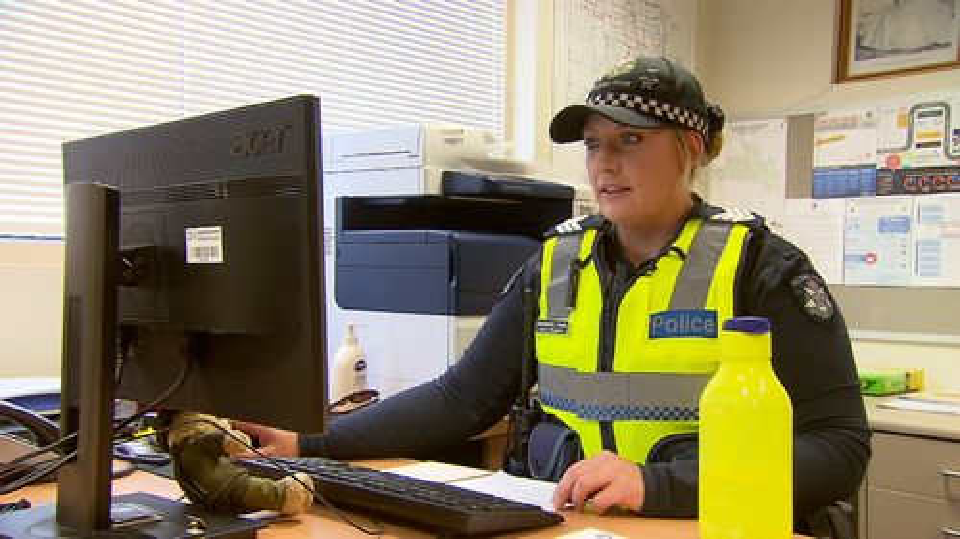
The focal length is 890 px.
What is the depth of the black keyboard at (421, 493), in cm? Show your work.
Opposite edges: (243, 460), (527, 530)
Physical size: about 34.8 cm
Size in pixels = sqrt((527 - 243)^2 + (530 - 460)^2) = 292 px
Depth = focal length * physical size / size in pixels = 890 * 34.8 / 292 = 106.1 cm
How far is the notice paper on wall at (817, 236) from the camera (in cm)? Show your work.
Opposite edges: (829, 199), (829, 284)
Physical size: about 31.1 cm
Size in pixels = 284 - 199 = 85 px
Depth = focal length * physical size / size in pixels = 890 * 31.1 / 85 = 325.6 cm
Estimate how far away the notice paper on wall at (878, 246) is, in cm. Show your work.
Opposite edges: (877, 196), (877, 285)
Physical size: about 31.0 cm
Size in pixels = 285 - 196 = 89 px
Depth = focal length * physical size / size in pixels = 890 * 31.0 / 89 = 310.0 cm
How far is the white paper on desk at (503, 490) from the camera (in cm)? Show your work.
Opposite edges: (451, 482), (554, 509)
Physical size: about 15.4 cm
Size in pixels = sqrt((554 - 451)^2 + (509 - 482)^2) = 106 px
Depth = focal length * physical size / size in pixels = 890 * 15.4 / 106 = 129.3 cm
